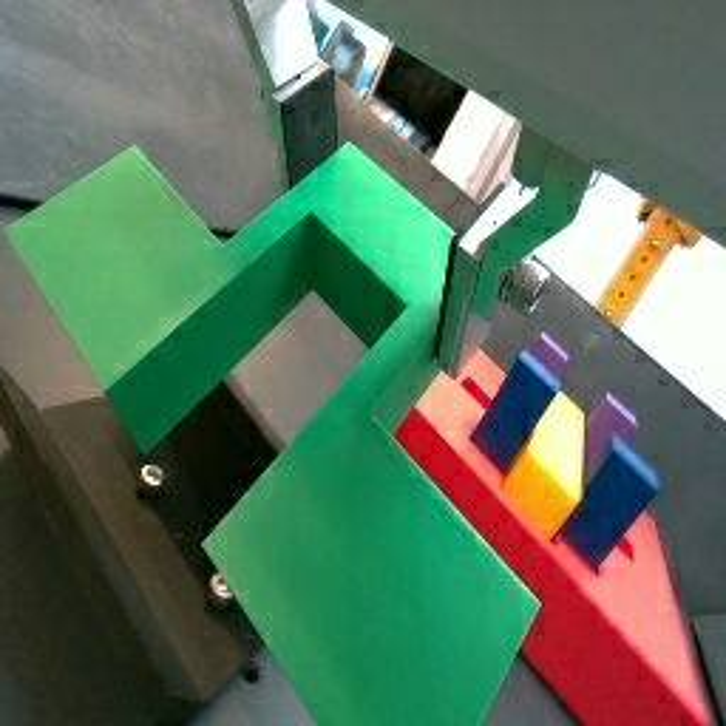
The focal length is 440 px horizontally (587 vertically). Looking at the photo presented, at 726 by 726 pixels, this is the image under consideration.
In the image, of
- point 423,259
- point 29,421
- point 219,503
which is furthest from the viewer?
point 219,503

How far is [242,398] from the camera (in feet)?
0.676

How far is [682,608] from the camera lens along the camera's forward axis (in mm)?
479

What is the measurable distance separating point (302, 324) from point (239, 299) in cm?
28.6

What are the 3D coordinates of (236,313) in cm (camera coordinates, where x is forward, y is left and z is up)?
(14.1, 3.8, 1.2)

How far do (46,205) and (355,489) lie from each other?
0.121m

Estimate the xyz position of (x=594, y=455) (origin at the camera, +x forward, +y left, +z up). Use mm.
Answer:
(395, -215, -63)

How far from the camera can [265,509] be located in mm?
104

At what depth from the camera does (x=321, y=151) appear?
16.0 centimetres

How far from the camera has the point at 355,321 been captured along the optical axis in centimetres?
15.1

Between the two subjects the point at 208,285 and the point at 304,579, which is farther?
the point at 208,285

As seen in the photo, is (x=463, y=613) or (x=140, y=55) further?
(x=140, y=55)

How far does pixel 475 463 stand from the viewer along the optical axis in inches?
11.40

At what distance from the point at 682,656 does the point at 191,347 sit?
0.320 meters

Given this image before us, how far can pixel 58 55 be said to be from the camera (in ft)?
1.031

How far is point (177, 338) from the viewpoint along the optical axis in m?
0.127

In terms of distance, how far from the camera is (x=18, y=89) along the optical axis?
0.290 meters

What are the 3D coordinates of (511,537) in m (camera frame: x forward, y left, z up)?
(0.274, -0.098, -0.082)

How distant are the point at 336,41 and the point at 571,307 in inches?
89.45

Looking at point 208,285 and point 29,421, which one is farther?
point 29,421

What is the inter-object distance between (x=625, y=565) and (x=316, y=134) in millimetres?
315

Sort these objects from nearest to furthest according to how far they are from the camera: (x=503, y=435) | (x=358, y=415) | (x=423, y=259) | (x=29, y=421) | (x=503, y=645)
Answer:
1. (x=503, y=645)
2. (x=358, y=415)
3. (x=423, y=259)
4. (x=29, y=421)
5. (x=503, y=435)

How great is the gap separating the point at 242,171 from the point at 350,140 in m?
0.228
